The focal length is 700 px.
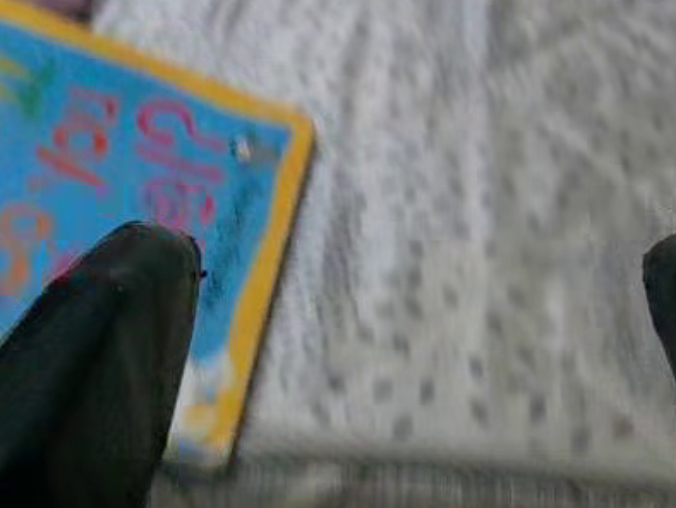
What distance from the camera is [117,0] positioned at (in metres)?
0.393

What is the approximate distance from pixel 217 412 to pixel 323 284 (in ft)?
0.230

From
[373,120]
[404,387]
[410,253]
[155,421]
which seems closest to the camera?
[155,421]

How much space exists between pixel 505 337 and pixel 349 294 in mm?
64

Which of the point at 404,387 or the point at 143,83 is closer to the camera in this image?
the point at 404,387

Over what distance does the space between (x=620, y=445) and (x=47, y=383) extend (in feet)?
0.764

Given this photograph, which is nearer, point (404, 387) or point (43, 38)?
point (404, 387)

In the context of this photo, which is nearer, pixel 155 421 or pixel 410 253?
pixel 155 421

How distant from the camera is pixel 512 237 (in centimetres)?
30.6

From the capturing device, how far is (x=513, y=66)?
38.3 cm

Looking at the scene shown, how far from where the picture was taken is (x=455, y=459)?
244 millimetres

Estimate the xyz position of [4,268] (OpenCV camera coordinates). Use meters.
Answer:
(-0.111, 0.005, 0.240)

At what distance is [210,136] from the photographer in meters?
0.305

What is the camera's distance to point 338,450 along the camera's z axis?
0.803 feet

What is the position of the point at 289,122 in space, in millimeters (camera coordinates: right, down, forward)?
(-23, -61, 325)

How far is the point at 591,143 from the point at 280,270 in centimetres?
17.6

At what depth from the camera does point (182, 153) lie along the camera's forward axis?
0.295m

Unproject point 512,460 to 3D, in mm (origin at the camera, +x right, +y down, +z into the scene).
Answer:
(61, 71, 245)

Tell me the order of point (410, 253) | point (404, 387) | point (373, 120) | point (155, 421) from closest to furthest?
point (155, 421)
point (404, 387)
point (410, 253)
point (373, 120)

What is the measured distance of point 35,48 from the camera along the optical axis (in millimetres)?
295

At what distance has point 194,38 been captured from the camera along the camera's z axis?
377 mm

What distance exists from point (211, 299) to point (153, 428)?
0.572 ft

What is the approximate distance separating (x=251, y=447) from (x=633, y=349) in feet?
0.500
